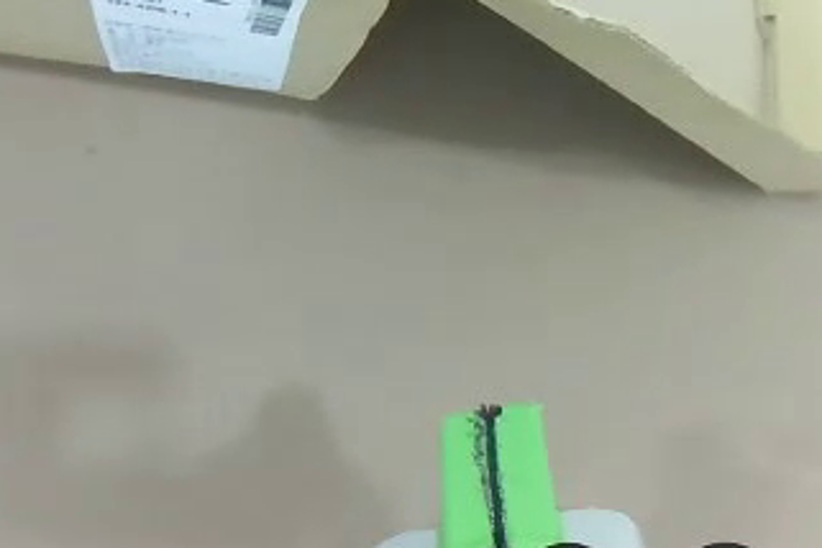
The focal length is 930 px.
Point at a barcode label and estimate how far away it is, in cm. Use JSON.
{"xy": [201, 8], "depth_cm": 21.7}
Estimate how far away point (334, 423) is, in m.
0.284
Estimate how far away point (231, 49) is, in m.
0.244
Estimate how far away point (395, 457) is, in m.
0.287
